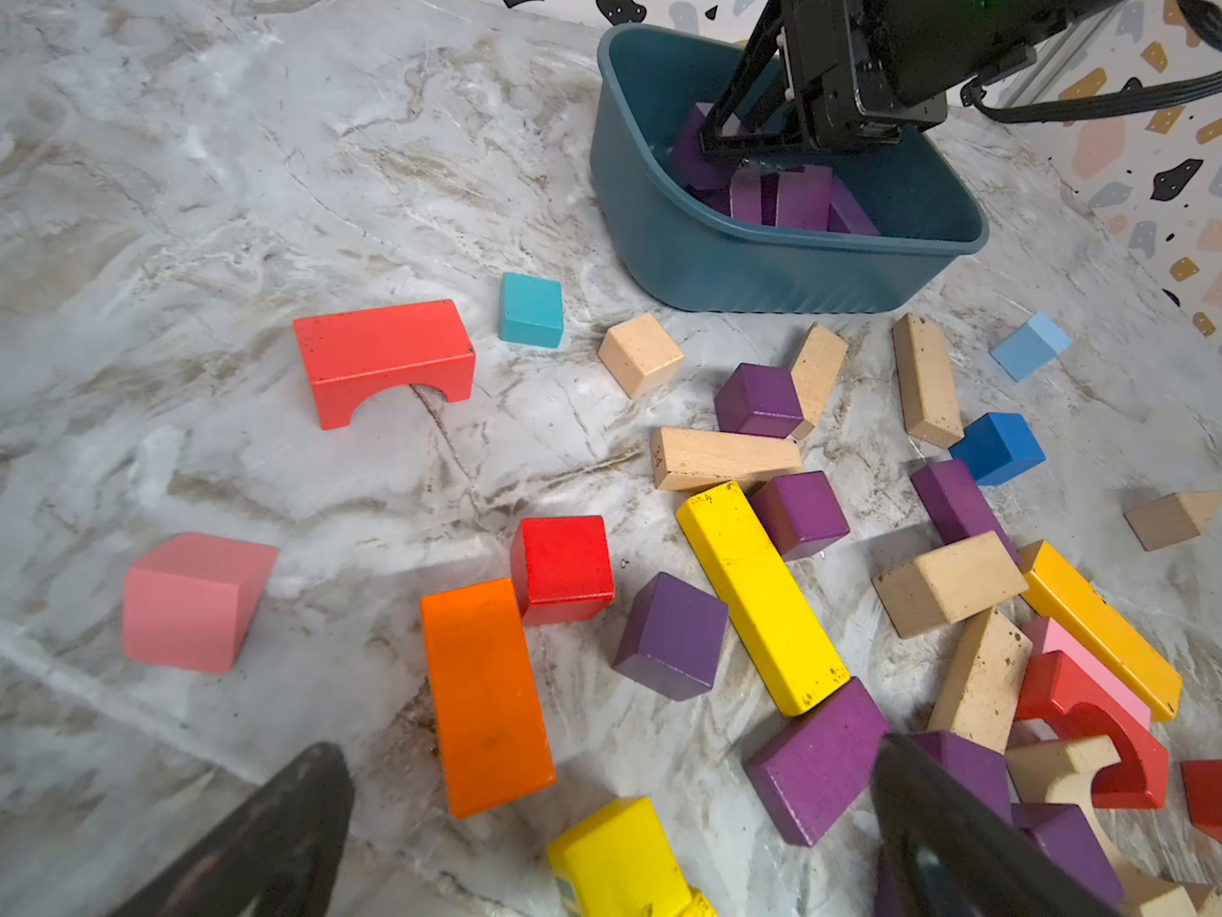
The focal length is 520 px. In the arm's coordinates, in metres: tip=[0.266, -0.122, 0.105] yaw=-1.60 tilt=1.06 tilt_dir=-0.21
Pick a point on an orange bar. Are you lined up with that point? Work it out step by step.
Orange bar: at (483, 693)
Where the gripper would land if lowered vertically: (544, 778)
Error right in the picture ≈ -0.019 m
Error up in the picture ≈ 0.020 m
Picture right, in the arm's axes = (cos(yaw), sin(yaw)) = (cos(-1.60), sin(-1.60)) = (-0.029, -1.000)
Picture up, in the arm's axes = (-sin(yaw), cos(yaw)) = (1.000, -0.029)
Move = error right × picture right + error up × picture up = -0.019 × (-0.029, -1.000) + 0.020 × (1.000, -0.029) = (0.021, 0.018) m
New position = tip + move = (0.266, -0.122) + (0.021, 0.018) = (0.287, -0.104) m
Length of the move = √(0.021² + 0.018²) = 0.028 m
Lined up (within 0.02 m)? 0.028 ≥ 0.02, so no
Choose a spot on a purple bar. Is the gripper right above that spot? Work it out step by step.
Purple bar: at (815, 761)
Where the gripper would land if lowered vertically: (544, 778)
Error right in the picture ≈ 0.102 m
Error up in the picture ≈ 0.008 m
Picture right, in the arm's axes = (cos(yaw), sin(yaw)) = (cos(-1.60), sin(-1.60)) = (-0.029, -1.000)
Picture up, in the arm's axes = (-sin(yaw), cos(yaw)) = (1.000, -0.029)
Move = error right × picture right + error up × picture up = 0.102 × (-0.029, -1.000) + 0.008 × (1.000, -0.029) = (0.005, -0.102) m
New position = tip + move = (0.266, -0.122) + (0.005, -0.102) = (0.271, -0.224) m
Length of the move = √(0.005² + (-0.102)²) = 0.102 m
Lined up (within 0.02 m)? 0.102 ≥ 0.02, so no
